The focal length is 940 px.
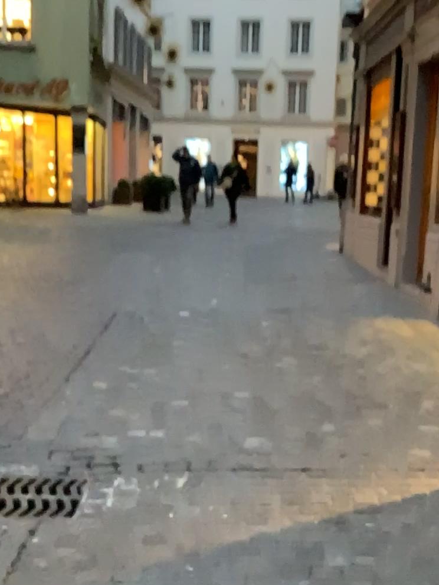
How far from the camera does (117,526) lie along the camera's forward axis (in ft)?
10.3

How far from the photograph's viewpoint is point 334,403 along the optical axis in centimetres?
463

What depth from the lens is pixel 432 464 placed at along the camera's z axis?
12.3 feet

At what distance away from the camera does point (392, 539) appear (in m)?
3.05

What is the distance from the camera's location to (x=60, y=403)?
15.1 feet

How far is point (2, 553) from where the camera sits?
9.62 feet

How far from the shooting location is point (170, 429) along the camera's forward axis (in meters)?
4.22

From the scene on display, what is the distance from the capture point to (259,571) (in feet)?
9.26

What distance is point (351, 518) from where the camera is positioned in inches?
127
